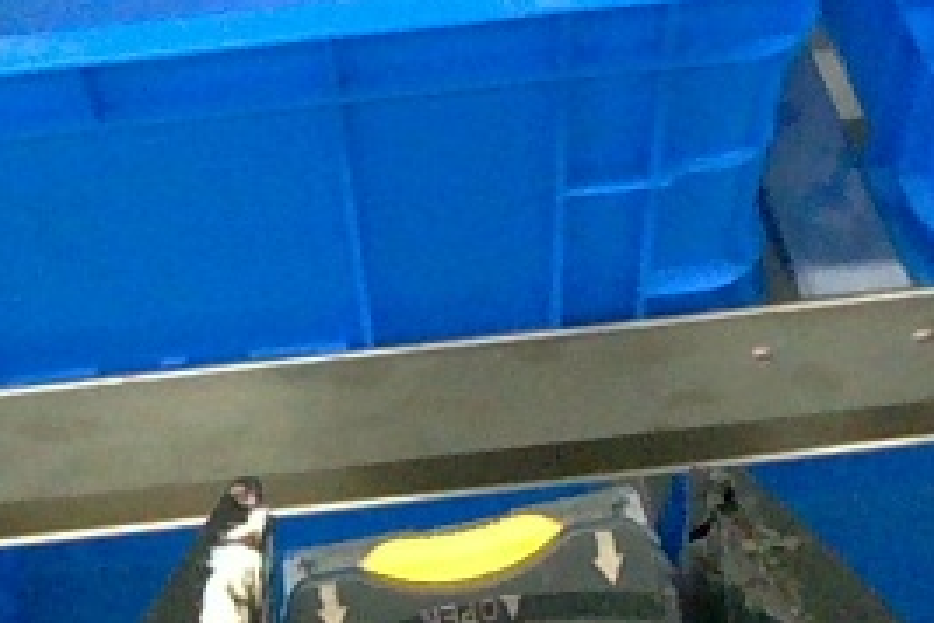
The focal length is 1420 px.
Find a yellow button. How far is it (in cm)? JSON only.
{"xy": [453, 558], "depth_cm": 9.7}
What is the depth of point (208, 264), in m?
0.445
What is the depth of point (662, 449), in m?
0.530
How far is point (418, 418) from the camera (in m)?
0.500
